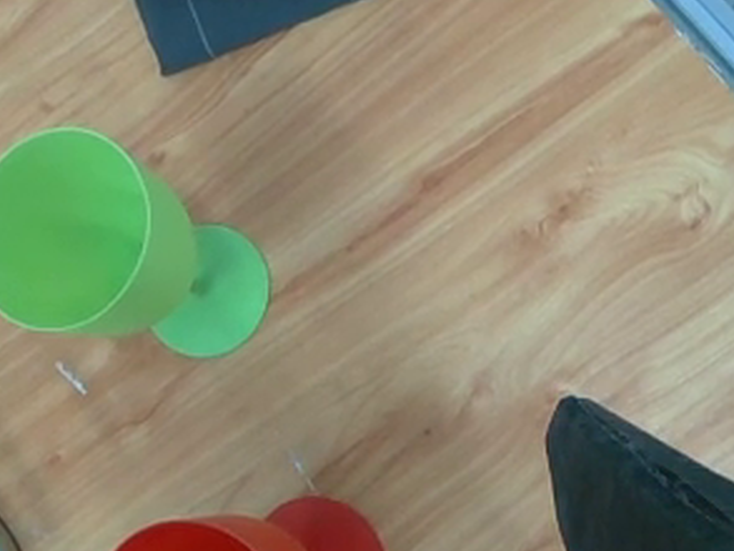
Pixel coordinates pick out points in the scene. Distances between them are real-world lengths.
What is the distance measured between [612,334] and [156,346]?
246 mm

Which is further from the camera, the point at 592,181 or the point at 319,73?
the point at 319,73

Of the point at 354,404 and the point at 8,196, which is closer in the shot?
the point at 8,196

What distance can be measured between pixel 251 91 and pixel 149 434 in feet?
0.665

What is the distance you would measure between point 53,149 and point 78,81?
197 millimetres

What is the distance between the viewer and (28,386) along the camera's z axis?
557 mm

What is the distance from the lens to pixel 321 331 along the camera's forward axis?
525 millimetres

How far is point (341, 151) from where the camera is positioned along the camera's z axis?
539 mm

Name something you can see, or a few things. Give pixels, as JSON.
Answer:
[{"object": "green glass", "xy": [71, 234]}]

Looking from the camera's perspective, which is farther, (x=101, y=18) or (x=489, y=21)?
(x=101, y=18)

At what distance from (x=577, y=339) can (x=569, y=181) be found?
8.1 centimetres

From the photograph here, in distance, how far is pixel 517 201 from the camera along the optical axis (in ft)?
1.687

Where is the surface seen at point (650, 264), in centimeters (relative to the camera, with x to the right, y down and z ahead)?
(14.0, -0.5, 49.6)

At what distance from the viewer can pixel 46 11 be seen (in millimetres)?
594

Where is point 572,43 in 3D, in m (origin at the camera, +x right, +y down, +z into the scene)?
(0.107, -0.121, 0.521)

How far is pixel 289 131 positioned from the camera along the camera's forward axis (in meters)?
0.547

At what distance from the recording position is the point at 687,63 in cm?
50.7

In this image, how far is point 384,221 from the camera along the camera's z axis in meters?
0.528
